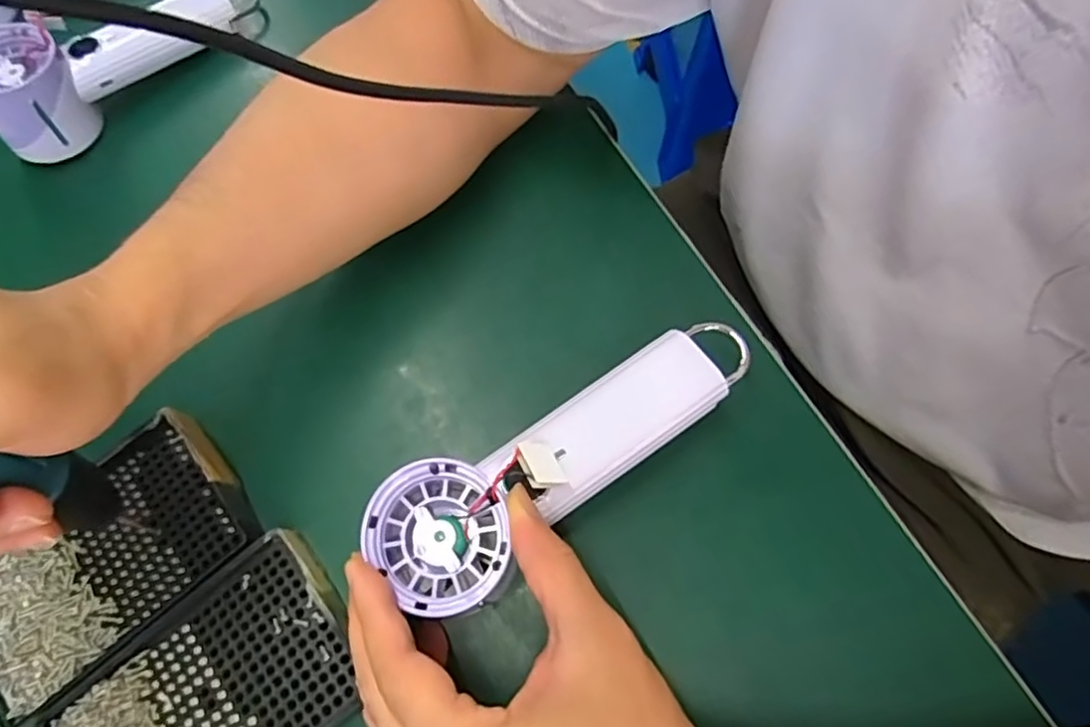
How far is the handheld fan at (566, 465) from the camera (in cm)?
28.1
